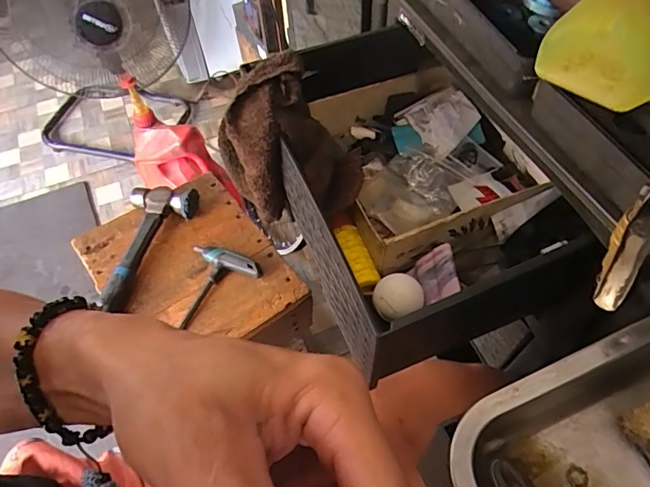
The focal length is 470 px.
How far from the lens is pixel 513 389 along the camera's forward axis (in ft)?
0.894

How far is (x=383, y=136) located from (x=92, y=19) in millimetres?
923

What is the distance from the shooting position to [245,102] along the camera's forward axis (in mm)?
401

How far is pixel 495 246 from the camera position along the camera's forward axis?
47.0 cm

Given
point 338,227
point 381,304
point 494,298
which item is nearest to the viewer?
point 494,298

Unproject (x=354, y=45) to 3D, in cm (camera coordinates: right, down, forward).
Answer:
(3.1, -20.7, 49.5)

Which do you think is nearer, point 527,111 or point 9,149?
point 527,111

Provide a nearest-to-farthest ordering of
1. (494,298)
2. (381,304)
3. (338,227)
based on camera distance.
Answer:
(494,298) < (381,304) < (338,227)

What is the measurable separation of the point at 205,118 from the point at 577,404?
1490 millimetres

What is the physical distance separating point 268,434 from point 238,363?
2.6cm

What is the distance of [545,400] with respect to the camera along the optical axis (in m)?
0.273

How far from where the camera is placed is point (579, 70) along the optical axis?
190 mm

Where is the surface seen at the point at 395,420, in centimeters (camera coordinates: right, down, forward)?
(6.2, 15.7, 42.2)

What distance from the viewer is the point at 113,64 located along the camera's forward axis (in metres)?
1.314

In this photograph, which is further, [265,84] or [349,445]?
[265,84]

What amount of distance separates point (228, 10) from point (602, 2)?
4.820ft

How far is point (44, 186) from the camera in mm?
1389

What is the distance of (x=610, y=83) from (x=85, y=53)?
134.1cm

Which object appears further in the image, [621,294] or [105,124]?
[105,124]

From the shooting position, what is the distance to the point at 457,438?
0.867ft

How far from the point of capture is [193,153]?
1.084 meters

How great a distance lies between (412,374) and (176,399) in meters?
0.347

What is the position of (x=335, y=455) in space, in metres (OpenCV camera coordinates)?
(0.003, 0.069, 0.154)
